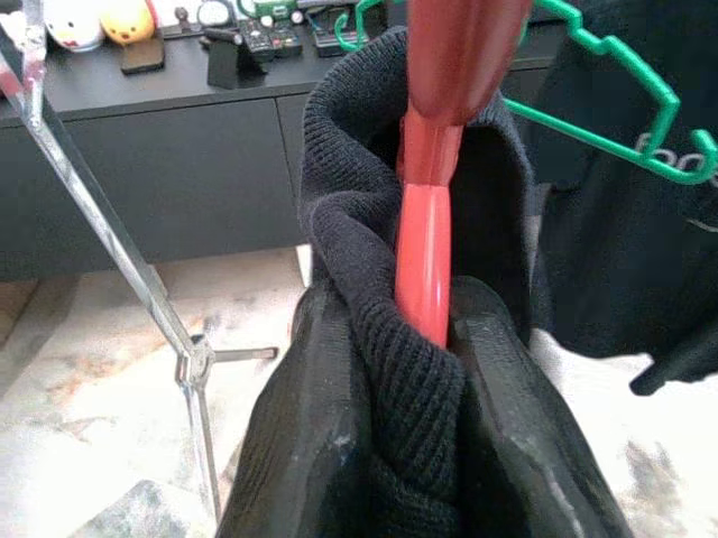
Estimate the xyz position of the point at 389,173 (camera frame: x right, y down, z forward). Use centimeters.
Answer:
(0.6, -2.0, 9.5)

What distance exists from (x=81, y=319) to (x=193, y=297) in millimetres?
262

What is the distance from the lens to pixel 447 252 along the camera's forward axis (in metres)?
0.070

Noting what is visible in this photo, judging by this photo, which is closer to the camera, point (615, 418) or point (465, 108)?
point (465, 108)

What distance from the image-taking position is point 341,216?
0.089 m

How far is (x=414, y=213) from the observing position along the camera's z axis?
7.1 centimetres

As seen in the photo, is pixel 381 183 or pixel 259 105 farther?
pixel 259 105

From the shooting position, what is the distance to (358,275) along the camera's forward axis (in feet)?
0.247

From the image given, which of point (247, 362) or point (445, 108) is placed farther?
point (247, 362)

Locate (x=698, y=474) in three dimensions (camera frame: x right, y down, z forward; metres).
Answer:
(0.542, 0.333, 0.730)

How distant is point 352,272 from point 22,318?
50.13 inches

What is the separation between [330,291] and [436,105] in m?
0.035

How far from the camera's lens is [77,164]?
0.404 metres

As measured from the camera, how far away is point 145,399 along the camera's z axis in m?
0.887

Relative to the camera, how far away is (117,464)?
796 millimetres

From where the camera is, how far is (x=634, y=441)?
30.44 inches

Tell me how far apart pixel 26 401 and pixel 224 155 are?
0.658 metres

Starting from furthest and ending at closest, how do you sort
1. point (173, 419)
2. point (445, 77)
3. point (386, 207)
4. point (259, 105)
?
point (173, 419) > point (259, 105) > point (386, 207) > point (445, 77)

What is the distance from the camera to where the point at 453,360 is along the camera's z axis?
0.201ft

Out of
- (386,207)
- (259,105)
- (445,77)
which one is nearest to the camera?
(445,77)

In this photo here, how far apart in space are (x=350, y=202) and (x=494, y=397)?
0.050 m

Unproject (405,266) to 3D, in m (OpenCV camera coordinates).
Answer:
(0.006, 0.000, 0.069)

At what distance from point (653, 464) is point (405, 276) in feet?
2.907
